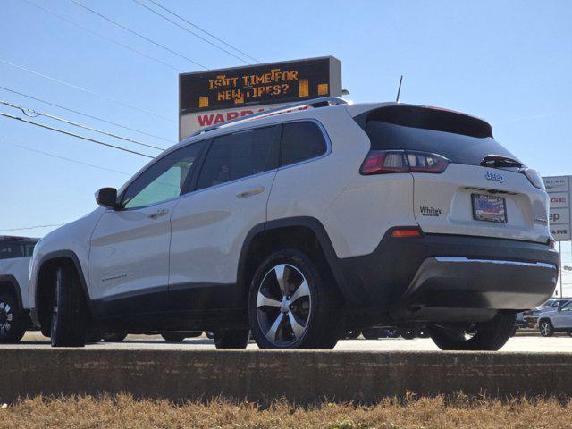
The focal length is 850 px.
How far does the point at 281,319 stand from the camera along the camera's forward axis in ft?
19.5

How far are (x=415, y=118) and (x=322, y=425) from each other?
274 centimetres

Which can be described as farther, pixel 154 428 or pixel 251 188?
pixel 251 188

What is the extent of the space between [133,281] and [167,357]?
2.44 metres

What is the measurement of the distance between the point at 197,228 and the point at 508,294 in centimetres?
242

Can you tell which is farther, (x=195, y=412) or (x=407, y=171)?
(x=407, y=171)

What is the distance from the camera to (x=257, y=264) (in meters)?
6.36

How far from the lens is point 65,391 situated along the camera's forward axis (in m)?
5.09

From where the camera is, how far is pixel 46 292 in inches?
334

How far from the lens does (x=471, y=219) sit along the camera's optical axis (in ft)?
18.8

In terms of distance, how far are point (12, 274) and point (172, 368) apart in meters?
10.8

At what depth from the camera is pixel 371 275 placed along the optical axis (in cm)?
550

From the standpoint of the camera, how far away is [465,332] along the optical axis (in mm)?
7172

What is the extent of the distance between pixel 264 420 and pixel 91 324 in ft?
13.4

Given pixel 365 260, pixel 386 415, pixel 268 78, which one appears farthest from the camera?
pixel 268 78

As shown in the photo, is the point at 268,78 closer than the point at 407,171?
No

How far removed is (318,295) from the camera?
5680 mm

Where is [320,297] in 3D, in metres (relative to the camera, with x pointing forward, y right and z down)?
(5.68, 0.23, 0.55)

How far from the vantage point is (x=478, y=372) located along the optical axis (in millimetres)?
4387

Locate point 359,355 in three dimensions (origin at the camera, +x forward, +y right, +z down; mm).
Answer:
(4496, 390, 745)

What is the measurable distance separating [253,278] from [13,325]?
9.55m

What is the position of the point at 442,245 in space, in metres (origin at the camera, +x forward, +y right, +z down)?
(5.50, 1.02, 0.20)

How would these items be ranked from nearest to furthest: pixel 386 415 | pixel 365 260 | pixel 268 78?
pixel 386 415, pixel 365 260, pixel 268 78
